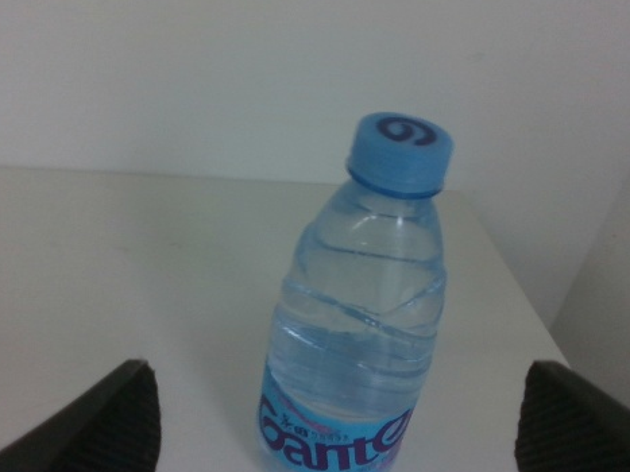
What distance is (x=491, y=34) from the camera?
438mm

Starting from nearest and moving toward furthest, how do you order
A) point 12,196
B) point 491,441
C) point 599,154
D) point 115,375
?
point 115,375
point 491,441
point 12,196
point 599,154

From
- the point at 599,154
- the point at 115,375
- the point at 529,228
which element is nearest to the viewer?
the point at 115,375

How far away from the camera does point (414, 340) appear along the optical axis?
0.21 m

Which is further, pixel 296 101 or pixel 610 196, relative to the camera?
pixel 610 196

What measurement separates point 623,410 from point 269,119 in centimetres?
38.0

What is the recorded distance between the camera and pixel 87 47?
0.40 m

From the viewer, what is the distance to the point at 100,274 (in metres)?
0.36

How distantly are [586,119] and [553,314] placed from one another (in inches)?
9.56

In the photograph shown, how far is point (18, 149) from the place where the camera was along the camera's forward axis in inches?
17.05

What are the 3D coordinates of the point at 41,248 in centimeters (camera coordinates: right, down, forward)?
(-16.8, 0.8, 37.5)

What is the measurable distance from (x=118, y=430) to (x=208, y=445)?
0.643ft

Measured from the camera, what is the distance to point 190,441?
0.28 metres

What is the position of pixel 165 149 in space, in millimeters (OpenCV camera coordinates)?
(-111, -64, 451)

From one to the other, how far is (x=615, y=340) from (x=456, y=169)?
0.24m

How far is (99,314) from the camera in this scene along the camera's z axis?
0.34m

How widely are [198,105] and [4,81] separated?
0.414 feet

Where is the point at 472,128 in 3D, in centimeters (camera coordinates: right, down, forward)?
(12.5, -8.5, 48.5)

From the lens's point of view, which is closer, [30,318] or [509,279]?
[30,318]

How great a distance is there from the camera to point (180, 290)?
36.3cm

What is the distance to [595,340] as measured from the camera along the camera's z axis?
61.5 centimetres

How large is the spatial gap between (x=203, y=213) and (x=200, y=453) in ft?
0.64
